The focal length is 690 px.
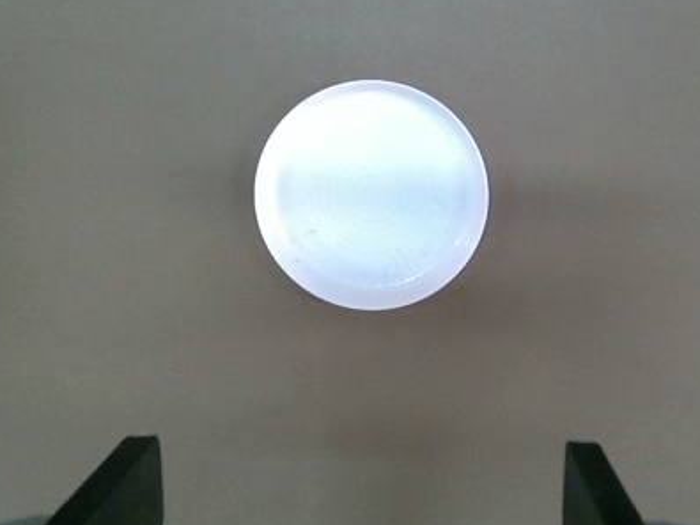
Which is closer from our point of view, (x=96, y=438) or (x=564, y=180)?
(x=564, y=180)

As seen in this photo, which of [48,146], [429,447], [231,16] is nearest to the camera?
[231,16]

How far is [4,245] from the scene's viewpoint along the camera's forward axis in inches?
23.54

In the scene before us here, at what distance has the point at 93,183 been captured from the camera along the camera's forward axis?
576mm

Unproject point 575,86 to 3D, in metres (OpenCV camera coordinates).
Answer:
(0.178, -0.139, 0.520)

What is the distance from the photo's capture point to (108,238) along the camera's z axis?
0.59 meters

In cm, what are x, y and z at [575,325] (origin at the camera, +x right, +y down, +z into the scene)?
(19.2, 5.4, 57.5)

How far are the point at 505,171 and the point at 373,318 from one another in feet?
0.55

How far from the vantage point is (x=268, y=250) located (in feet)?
1.91

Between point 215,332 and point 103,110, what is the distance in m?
0.20

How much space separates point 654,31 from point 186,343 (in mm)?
463

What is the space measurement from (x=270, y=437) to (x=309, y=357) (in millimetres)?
84

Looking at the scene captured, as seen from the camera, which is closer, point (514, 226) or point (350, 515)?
point (514, 226)

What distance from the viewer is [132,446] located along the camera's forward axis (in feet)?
0.51

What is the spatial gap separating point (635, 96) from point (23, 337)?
0.55 m

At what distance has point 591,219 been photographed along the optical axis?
0.55 m

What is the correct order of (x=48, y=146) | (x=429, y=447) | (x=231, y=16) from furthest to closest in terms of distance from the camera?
(x=429, y=447), (x=48, y=146), (x=231, y=16)

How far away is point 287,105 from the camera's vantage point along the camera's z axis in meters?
0.55

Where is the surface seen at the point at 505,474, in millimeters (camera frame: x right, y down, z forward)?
(141, 189, 620)

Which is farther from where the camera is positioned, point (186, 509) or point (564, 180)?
point (186, 509)

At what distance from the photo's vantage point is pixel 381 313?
1.927ft

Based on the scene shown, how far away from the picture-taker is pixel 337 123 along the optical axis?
538 mm

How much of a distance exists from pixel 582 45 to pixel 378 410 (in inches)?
13.84
